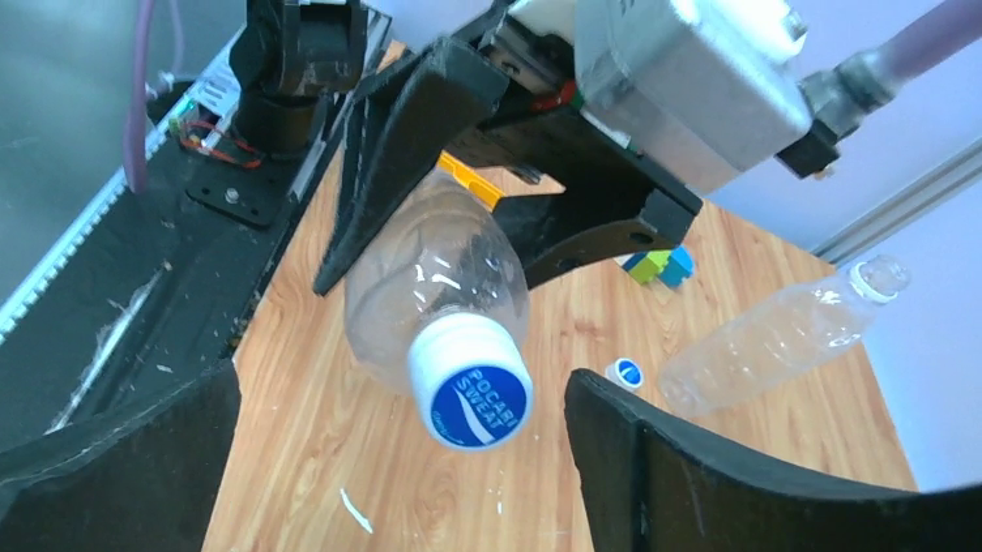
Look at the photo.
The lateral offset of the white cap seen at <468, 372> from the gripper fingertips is 0.7 in right.
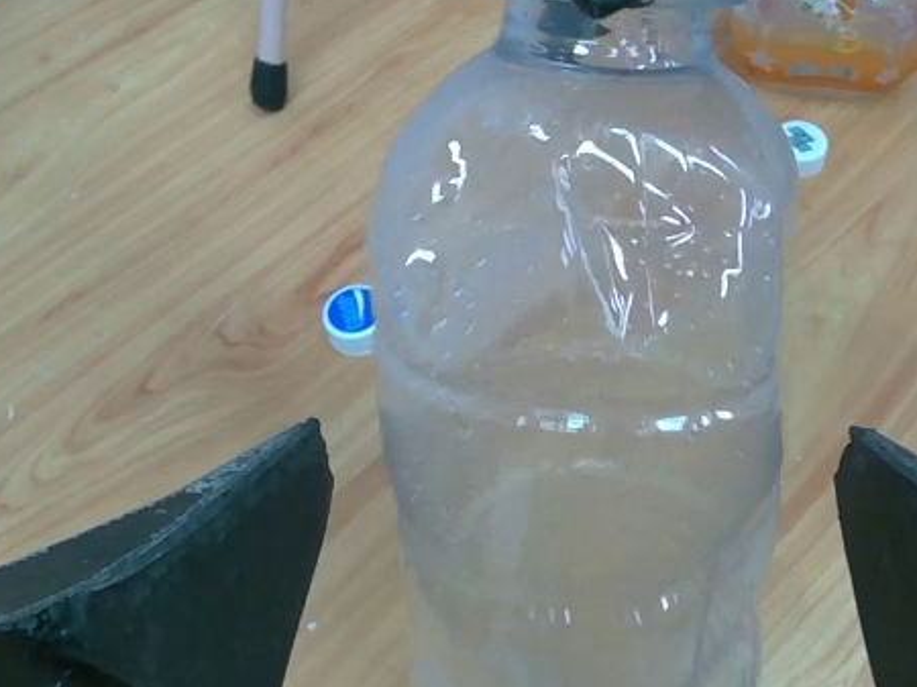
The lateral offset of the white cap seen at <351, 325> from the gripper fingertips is 4.2 in left.
